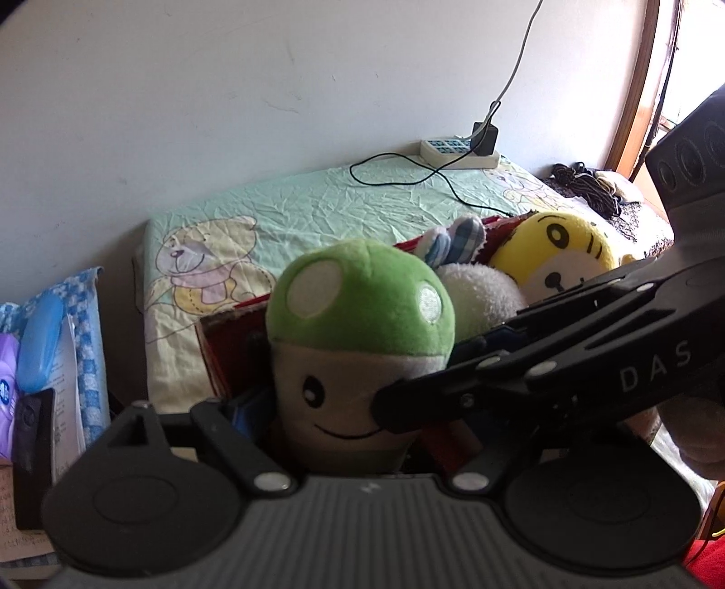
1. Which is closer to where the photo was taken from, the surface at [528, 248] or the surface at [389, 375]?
the surface at [389, 375]
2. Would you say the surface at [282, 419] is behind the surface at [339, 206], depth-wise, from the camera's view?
no
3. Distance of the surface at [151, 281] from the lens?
35.1 centimeters
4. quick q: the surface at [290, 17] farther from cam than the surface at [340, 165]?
no
